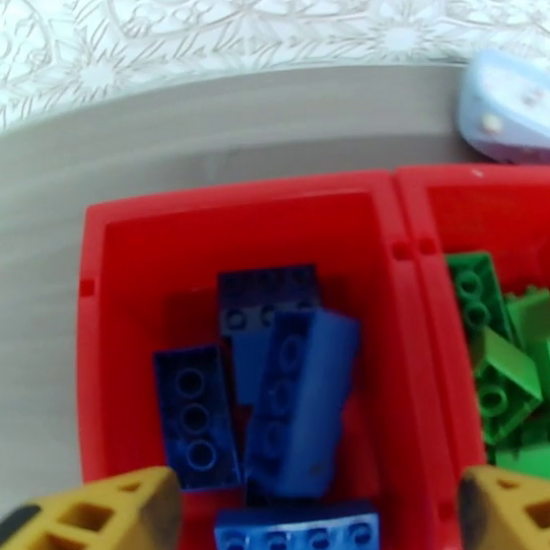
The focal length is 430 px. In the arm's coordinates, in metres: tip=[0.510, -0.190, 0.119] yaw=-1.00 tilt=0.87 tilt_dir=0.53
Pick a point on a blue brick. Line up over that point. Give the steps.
Blue brick: pixel (322, 544)
Spot straight below the gripper: (305, 481)
Error right in the picture ≈ 0.007 m
Error up in the picture ≈ -0.026 m
Picture right, in the arm's axes = (cos(yaw), sin(yaw)) = (cos(-1.00), sin(-1.00)) = (0.540, -0.841)
Picture up, in the arm's axes = (-sin(yaw), cos(yaw)) = (0.841, 0.540)
Move = error right * picture right + error up * picture up = 0.007 * (0.540, -0.841) + (-0.026) * (0.841, 0.540) = (-0.018, -0.020) m
Target = tip + move = (0.510, -0.190) + (-0.018, -0.020) = (0.492, -0.210) m
Length of the move = sqrt((-0.018)^2 + (-0.020)^2) = 0.027 m
Already lined up (within 0.02 m)? 0.027 >= 0.02, so no
